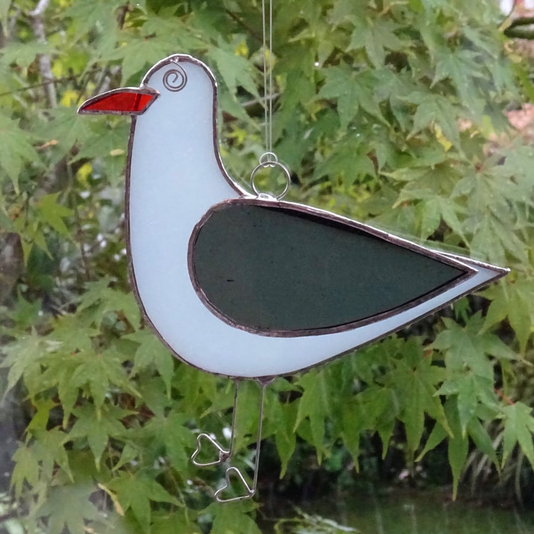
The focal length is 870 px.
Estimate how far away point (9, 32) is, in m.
0.465
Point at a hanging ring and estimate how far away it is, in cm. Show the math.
Position in the image: (271, 165)
Opposite edges: (254, 167), (290, 183)
Size in pixels = √((290 − 254)² + (183 − 167)²) = 39 px
Actual size ≈ 1.6 cm
Distance = focal length × actual size ÷ size in pixels = 870 × 1.6 ÷ 39 = 35.7 cm
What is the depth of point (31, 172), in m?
0.460
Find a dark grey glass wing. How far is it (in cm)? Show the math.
Position in the image: (308, 269)
Opposite edges: (189, 259), (469, 273)
Size in pixels = √((469 − 189)² + (273 − 259)²) = 280 px
Actual size ≈ 10.5 cm
Distance = focal length × actual size ÷ size in pixels = 870 × 10.5 ÷ 280 = 32.6 cm
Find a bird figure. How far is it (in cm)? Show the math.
Position in the image: (256, 250)
Opposite edges: (78, 111), (377, 339)
Size in pixels = √((377 − 78)² + (339 − 111)²) = 376 px
Actual size ≈ 14.4 cm
Distance = focal length × actual size ÷ size in pixels = 870 × 14.4 ÷ 376 = 33.3 cm
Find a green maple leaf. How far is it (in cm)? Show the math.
Position in the image: (418, 396)
Opposite edges: (415, 450), (421, 351)
Size in pixels = √((421 − 415)² + (450 − 351)²) = 99 px
Actual size ≈ 5.3 cm
Distance = focal length × actual size ÷ size in pixels = 870 × 5.3 ÷ 99 = 46.6 cm
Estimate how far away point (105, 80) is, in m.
0.457
